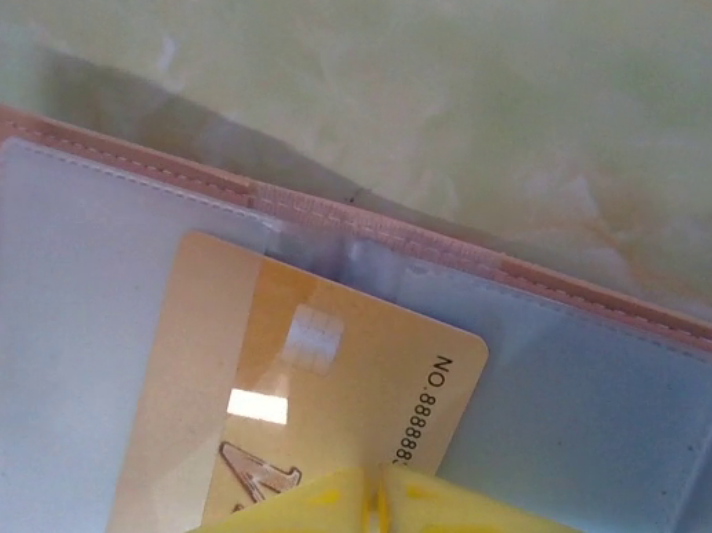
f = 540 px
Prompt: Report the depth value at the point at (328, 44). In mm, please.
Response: 94

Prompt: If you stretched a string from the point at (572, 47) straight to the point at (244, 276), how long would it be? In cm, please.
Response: 6.7

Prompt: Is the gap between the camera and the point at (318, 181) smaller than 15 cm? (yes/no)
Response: Yes.

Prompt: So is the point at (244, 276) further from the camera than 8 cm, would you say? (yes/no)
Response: Yes.

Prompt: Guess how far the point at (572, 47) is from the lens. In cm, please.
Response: 8.1

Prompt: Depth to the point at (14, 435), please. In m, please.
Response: 0.124

